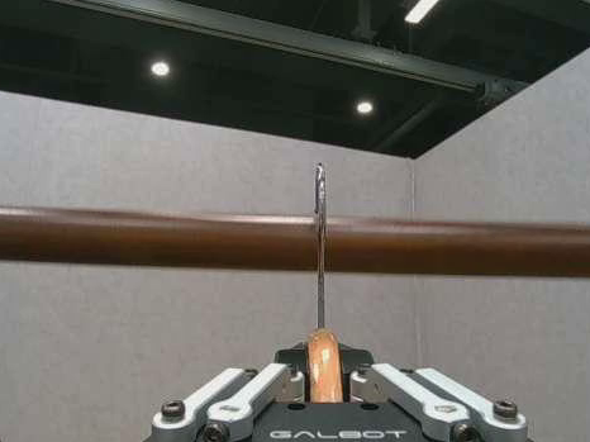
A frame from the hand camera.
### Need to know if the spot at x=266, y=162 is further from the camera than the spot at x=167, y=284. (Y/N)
Y.

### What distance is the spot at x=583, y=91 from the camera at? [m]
1.38 metres.

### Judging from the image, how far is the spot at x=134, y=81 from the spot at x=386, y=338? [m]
3.15 metres.

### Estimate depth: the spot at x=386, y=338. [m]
1.97 metres.

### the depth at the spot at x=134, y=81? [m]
4.10 metres.

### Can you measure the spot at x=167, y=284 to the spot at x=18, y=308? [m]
0.48 metres.

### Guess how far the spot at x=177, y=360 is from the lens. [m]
1.70 metres.

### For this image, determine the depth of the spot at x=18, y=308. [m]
1.60 metres.

